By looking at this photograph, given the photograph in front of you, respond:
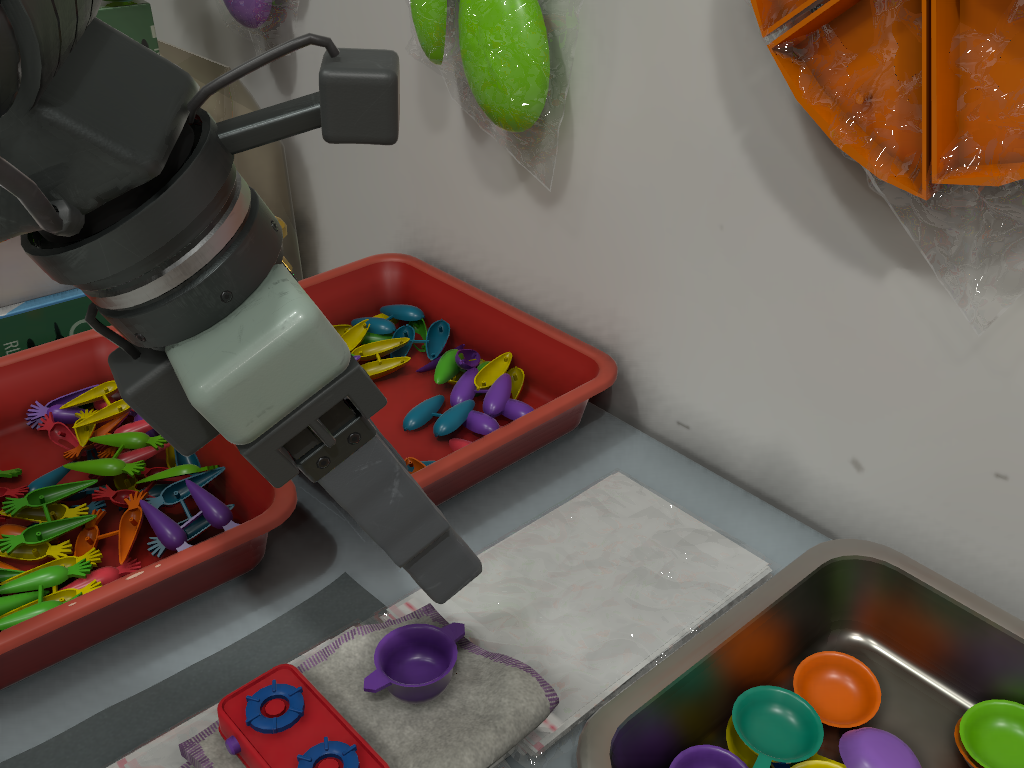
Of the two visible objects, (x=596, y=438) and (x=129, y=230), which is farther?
(x=596, y=438)

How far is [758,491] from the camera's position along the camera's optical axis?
25.12 inches

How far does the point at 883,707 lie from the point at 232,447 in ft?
1.310

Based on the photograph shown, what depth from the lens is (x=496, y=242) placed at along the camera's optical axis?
755mm

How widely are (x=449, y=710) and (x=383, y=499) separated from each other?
0.165 m

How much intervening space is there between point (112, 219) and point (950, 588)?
0.424 metres

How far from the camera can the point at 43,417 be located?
0.697 metres

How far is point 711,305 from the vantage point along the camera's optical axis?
24.01 inches

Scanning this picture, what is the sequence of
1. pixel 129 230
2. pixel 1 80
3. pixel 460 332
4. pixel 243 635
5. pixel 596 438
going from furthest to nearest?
pixel 460 332, pixel 596 438, pixel 243 635, pixel 129 230, pixel 1 80

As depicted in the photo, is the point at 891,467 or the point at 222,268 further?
the point at 891,467

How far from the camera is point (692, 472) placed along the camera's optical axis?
2.145ft

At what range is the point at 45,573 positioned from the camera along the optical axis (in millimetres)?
551

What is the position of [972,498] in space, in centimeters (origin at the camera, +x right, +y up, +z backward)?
(24.7, -6.1, -51.9)

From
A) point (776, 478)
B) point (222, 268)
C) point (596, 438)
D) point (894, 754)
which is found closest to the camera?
point (222, 268)

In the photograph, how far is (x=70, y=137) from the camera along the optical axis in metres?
0.258

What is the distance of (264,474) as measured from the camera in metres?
0.311

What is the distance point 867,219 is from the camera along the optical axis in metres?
0.506

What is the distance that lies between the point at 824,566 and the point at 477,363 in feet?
1.077

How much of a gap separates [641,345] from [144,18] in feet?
1.571

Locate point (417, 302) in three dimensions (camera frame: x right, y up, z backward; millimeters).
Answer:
(-80, 69, -821)

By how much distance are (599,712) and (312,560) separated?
226 millimetres

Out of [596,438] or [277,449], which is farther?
[596,438]

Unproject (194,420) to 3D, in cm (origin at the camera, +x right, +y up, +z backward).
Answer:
(-10.9, -1.3, -33.4)
